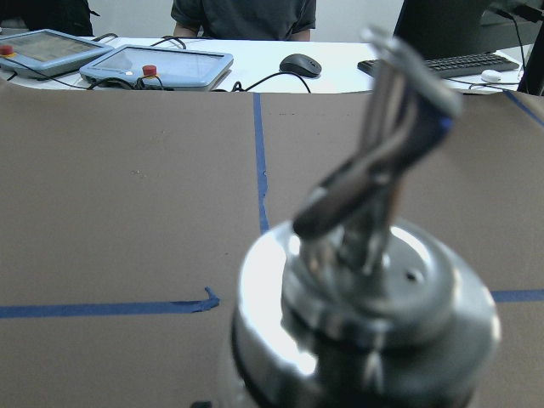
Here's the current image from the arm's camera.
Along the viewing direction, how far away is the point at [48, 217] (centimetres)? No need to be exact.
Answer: roughly 35 cm
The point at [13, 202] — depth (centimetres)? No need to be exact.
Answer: roughly 36 cm
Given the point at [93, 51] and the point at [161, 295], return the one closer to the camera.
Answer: the point at [161, 295]
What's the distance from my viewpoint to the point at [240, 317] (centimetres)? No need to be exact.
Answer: roughly 17 cm
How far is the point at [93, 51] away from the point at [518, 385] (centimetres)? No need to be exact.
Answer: roughly 105 cm
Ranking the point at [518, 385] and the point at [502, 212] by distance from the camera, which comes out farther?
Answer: the point at [502, 212]
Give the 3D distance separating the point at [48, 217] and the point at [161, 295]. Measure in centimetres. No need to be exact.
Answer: roughly 14 cm
